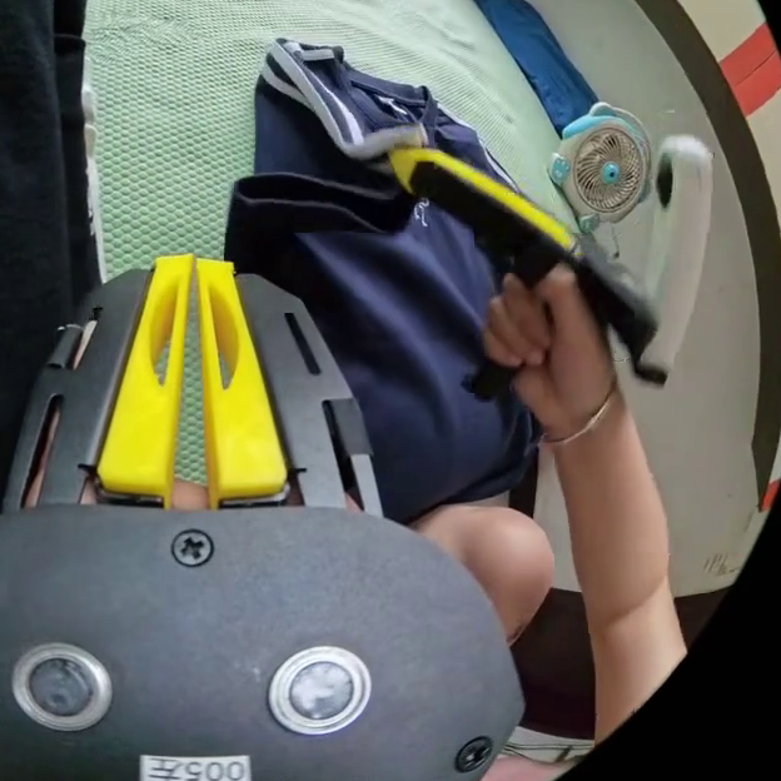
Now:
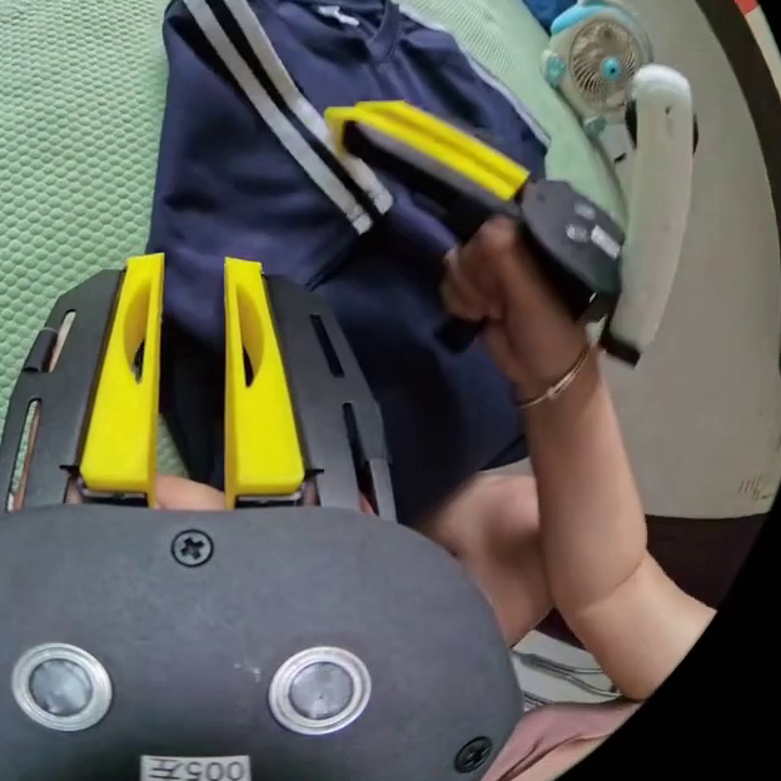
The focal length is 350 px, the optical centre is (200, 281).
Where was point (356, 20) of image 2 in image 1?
[404, 111]
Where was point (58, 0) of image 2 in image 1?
[201, 45]
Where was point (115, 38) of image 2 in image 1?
[241, 87]
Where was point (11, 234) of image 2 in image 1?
[161, 203]
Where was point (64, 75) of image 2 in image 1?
[206, 104]
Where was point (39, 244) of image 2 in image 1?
[180, 216]
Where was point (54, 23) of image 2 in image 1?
[199, 62]
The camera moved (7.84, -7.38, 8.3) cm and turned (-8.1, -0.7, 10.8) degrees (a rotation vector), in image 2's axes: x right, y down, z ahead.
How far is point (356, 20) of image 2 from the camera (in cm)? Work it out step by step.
Match in image 1: (404, 111)
Lens distortion: too large to triangulate
Depth by eye ≈ 32.9 cm
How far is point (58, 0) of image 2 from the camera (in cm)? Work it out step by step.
Match in image 1: (201, 45)
Lens distortion: too large to triangulate
Depth by eye ≈ 24.5 cm
